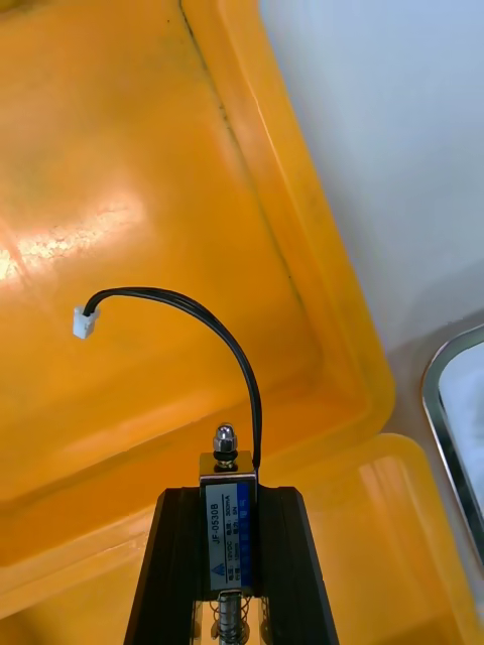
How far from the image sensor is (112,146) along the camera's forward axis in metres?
0.234

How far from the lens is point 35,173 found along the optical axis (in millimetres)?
235

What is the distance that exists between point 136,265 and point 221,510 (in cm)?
18.6

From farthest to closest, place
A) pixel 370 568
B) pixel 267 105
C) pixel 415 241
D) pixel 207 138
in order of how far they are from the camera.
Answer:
1. pixel 370 568
2. pixel 415 241
3. pixel 207 138
4. pixel 267 105

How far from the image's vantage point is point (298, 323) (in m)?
0.268

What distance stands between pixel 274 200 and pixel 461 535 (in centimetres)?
30.3

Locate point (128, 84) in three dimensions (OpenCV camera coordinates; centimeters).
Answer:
(-6.0, -13.2, 22.7)

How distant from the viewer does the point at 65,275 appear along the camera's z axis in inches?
9.81

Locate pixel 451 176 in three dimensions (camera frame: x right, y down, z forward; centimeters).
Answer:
(14.1, -8.8, 25.3)

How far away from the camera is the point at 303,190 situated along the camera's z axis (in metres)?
0.183

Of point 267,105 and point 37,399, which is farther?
point 37,399

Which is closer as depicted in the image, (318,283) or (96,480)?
(318,283)

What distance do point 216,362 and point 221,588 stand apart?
18.2 cm

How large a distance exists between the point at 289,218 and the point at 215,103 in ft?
0.306

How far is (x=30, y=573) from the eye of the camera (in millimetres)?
224

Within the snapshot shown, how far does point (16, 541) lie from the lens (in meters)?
0.243

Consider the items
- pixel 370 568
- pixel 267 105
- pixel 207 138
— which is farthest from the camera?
pixel 370 568

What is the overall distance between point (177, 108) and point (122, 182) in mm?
55

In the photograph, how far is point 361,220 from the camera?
25.6 cm

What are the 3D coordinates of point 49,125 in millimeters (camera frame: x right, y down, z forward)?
(-107, -109, 229)

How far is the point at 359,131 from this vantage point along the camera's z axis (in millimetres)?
243

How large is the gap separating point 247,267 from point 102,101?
0.427 ft

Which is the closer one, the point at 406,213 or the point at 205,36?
the point at 205,36
